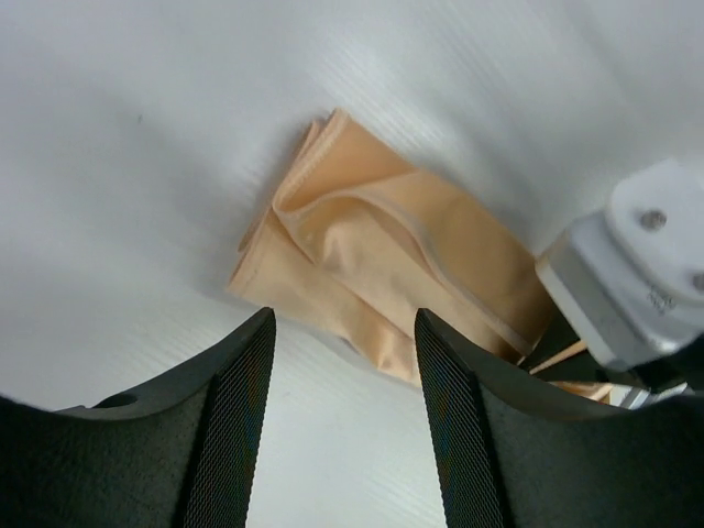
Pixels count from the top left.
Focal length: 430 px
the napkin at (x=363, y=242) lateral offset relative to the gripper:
0.9cm to the right.
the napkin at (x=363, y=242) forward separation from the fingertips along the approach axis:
6.4cm.
